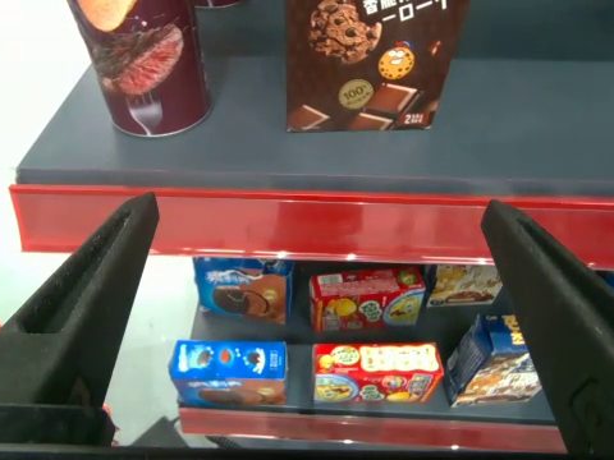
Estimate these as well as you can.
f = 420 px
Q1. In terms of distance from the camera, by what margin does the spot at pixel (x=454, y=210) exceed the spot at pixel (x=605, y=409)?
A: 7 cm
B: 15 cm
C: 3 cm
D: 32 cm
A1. B

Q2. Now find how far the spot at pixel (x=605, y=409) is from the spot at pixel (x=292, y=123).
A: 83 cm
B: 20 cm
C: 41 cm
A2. B

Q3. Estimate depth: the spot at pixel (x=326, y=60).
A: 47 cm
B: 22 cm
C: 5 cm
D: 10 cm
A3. B

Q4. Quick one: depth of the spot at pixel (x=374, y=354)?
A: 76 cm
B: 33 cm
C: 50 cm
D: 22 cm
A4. C

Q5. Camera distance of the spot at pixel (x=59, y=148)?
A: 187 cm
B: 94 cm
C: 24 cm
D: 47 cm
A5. C

